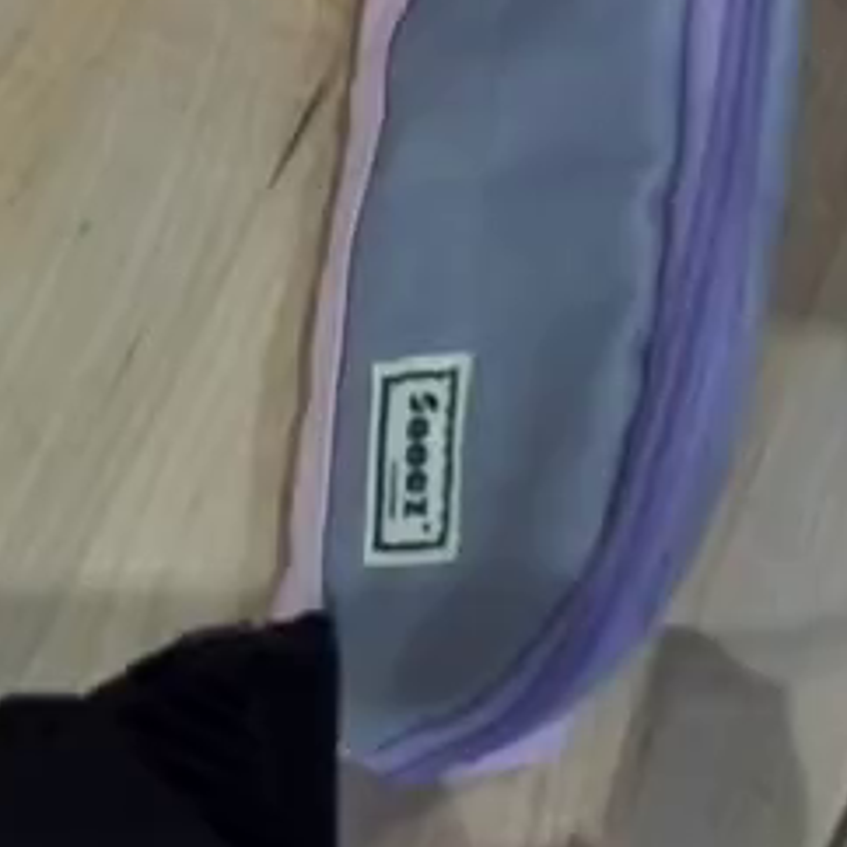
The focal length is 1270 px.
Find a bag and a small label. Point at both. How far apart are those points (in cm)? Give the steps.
Bag: pixel (579, 36), depth ~ 23.1 cm
Small label: pixel (414, 439), depth ~ 23.2 cm
Offset in the image plane ~ 7.9 cm
Depth offset = 23.2 - 23.1 = 0.1 cm
Distance = sqrt(offset in the image plane**2 + depth offset**2) = sqrt(7.9**2 + 0.1**2) = 7.9 cm
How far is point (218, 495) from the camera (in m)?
0.29
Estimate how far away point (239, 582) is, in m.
0.29
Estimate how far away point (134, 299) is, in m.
0.29
